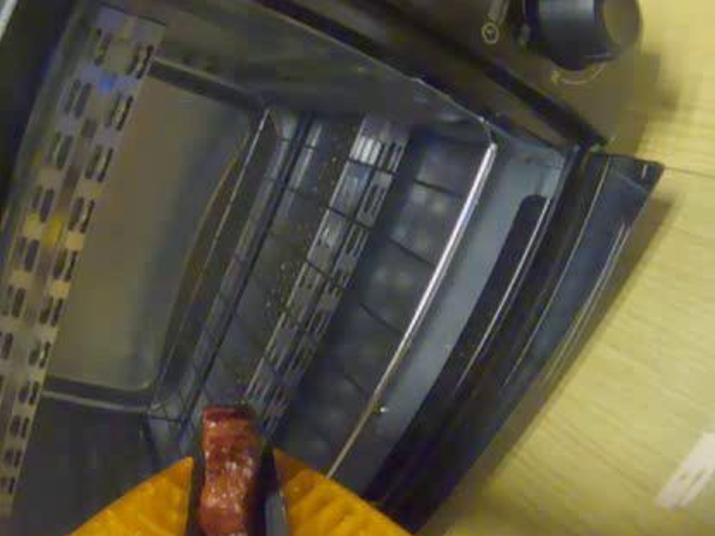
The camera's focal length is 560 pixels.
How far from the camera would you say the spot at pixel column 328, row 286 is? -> Looks like 23.6 centimeters.
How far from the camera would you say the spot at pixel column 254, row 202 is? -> Looks like 31.2 centimeters.
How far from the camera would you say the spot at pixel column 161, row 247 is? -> Looks like 33.4 centimeters.
